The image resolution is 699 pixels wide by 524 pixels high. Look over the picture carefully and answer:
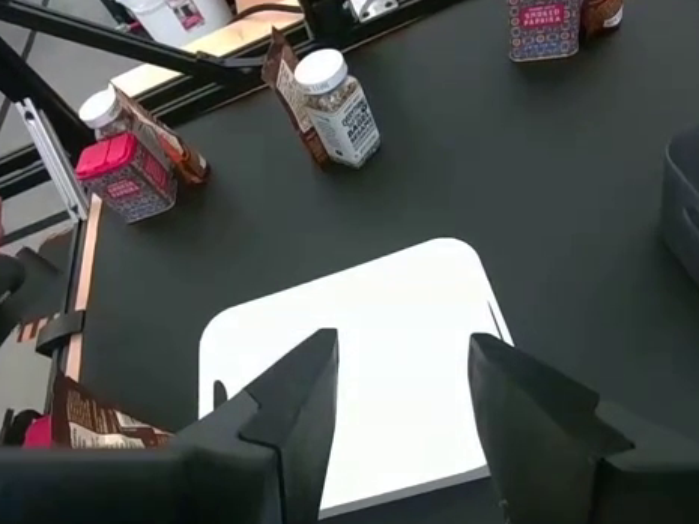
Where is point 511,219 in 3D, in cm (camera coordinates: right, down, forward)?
(13.6, -3.5, 40.3)

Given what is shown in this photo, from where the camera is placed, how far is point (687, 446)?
0.060 m

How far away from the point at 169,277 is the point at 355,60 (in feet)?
1.097

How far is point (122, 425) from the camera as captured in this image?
0.346m

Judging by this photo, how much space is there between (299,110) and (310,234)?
0.380ft

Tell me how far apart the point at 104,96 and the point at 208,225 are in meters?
0.171

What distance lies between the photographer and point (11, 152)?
0.691 m

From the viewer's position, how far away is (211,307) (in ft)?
1.502

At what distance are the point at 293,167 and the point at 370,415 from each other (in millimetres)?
315

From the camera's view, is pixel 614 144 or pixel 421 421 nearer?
pixel 421 421

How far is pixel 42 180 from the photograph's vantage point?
2.202 feet

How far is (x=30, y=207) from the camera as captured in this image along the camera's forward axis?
2217 mm

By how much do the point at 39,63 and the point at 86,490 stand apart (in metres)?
3.637

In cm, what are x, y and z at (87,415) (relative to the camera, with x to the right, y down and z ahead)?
(-17.3, 10.2, 32.4)

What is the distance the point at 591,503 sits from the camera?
6.0 cm

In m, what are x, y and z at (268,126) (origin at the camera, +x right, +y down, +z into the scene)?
(-0.095, -0.159, 0.575)

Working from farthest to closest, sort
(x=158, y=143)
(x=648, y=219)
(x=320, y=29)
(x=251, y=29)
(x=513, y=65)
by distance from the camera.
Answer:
1. (x=251, y=29)
2. (x=320, y=29)
3. (x=158, y=143)
4. (x=513, y=65)
5. (x=648, y=219)

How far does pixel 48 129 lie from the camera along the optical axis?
0.592m

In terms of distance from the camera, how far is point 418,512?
0.309m

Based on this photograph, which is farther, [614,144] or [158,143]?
[158,143]

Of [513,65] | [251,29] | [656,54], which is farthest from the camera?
[251,29]

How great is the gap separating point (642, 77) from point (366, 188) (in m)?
0.273

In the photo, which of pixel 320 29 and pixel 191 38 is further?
pixel 191 38
